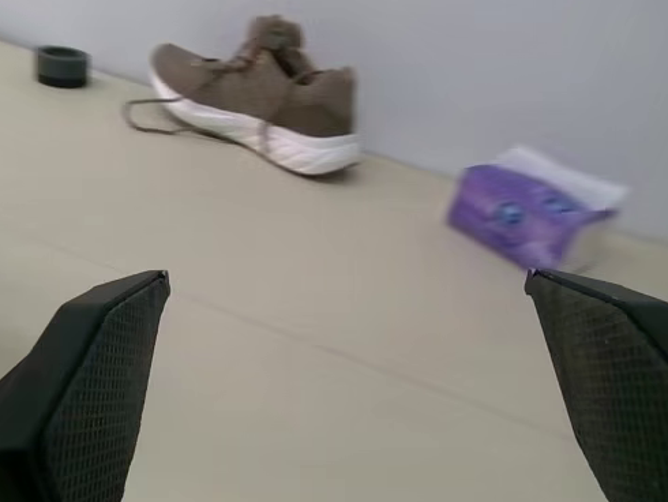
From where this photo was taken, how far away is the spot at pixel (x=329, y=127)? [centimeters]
56.2
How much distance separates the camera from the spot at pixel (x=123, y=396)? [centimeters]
7.8
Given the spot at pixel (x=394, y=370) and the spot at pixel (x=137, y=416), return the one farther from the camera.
spot at pixel (x=394, y=370)
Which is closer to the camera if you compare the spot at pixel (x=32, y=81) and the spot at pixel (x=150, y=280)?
spot at pixel (x=150, y=280)
